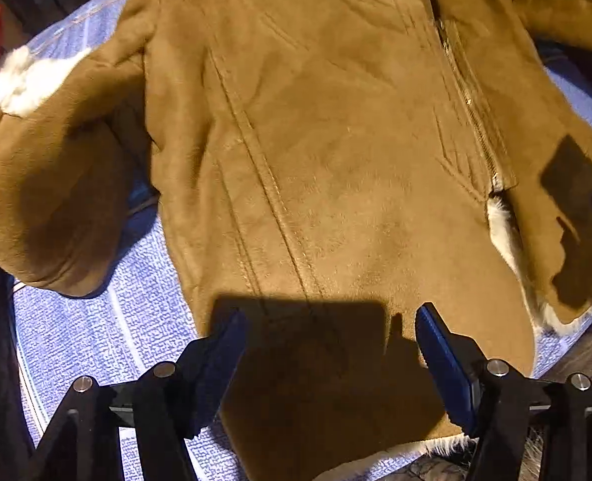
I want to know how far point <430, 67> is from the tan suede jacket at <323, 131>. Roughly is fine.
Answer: About 112 mm
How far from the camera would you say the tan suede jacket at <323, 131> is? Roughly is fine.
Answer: About 184 mm
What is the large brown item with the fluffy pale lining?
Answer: A jacket or coat.
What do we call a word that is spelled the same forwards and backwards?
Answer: It is called a palindrome.
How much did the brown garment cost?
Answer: The photo can't show its price.
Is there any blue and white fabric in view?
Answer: Yes, there is.
